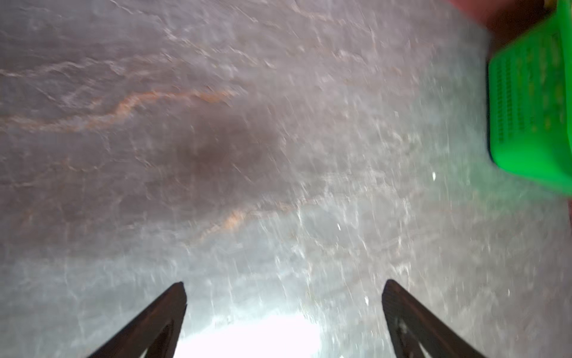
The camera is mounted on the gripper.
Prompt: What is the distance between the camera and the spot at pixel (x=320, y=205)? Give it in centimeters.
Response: It's about 20.3 centimeters away.

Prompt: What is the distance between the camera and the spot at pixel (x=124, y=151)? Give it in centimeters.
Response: It's about 14.6 centimeters away.

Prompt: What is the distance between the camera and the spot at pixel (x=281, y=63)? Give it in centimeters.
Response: It's about 20.2 centimeters away.

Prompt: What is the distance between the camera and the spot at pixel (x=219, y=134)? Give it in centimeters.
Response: It's about 17.2 centimeters away.

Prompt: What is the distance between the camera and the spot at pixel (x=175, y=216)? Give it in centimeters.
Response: It's about 15.4 centimeters away.

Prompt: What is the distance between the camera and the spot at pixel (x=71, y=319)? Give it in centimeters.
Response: It's about 12.6 centimeters away.

